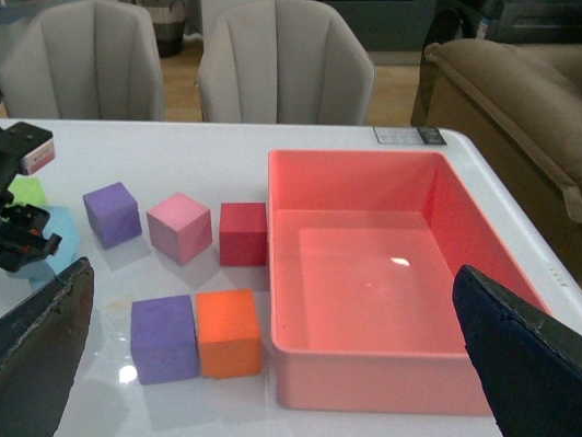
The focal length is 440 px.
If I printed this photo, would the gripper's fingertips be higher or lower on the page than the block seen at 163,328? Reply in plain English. In the photo, the gripper's fingertips appear higher than the block seen at 163,328.
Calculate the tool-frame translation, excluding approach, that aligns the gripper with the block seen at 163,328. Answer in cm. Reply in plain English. The sideways and vertical offset from the gripper's axis to the block seen at 163,328 is 8.1 cm left and 26.9 cm down.
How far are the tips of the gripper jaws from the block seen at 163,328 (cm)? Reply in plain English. The gap between the jaw tips and the block seen at 163,328 is about 35.7 cm.
